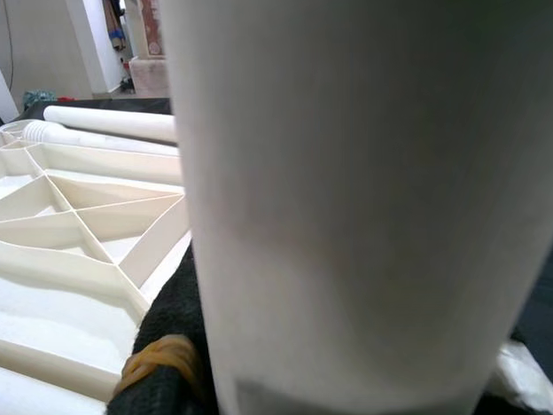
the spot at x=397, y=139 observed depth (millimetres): 47
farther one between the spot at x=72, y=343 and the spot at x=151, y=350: spot at x=72, y=343
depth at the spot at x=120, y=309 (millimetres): 236
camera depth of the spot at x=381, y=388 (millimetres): 65
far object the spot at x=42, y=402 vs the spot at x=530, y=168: spot at x=42, y=402
